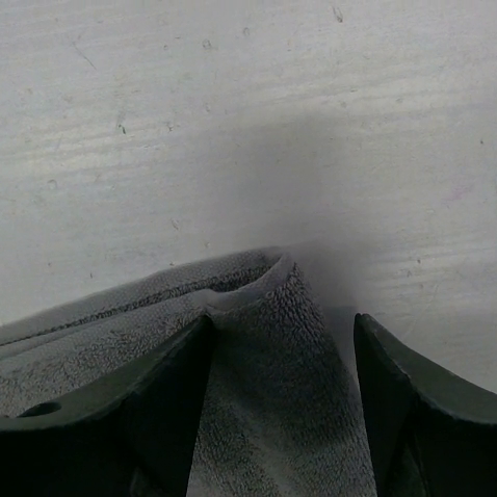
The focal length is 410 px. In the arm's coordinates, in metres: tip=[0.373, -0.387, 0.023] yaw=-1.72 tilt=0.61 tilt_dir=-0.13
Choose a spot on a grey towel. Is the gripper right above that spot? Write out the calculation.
Grey towel: pixel (282, 434)
Spot straight below the gripper: (283, 319)
Offset right in the picture ≈ 0.000 m
Offset up in the picture ≈ -0.041 m
Picture right, in the arm's axes = (cos(yaw), sin(yaw)) = (cos(-1.72), sin(-1.72)) = (-0.149, -0.989)
Picture up, in the arm's axes = (-sin(yaw), cos(yaw)) = (0.989, -0.149)
Move = offset right × picture right + offset up × picture up = 0.000 × (-0.149, -0.989) + (-0.041) × (0.989, -0.149) = (-0.041, 0.006) m
New position = tip + move = (0.373, -0.387) + (-0.041, 0.006) = (0.332, -0.381) m
Length of the move = √((-0.041)² + 0.006²) = 0.041 m
Lined up (within 0.02 m)? 0.041 ≥ 0.02, so no
